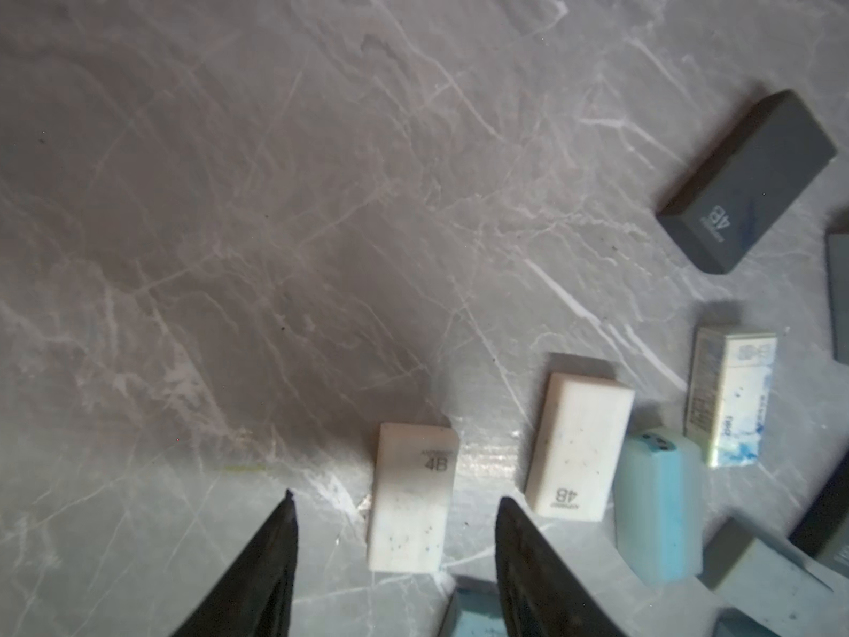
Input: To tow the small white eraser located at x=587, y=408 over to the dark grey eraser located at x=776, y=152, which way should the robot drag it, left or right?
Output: Right
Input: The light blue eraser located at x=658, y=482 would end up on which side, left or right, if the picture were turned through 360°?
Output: Right
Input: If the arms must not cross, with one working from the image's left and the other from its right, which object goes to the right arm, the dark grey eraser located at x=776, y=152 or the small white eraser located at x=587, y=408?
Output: The dark grey eraser
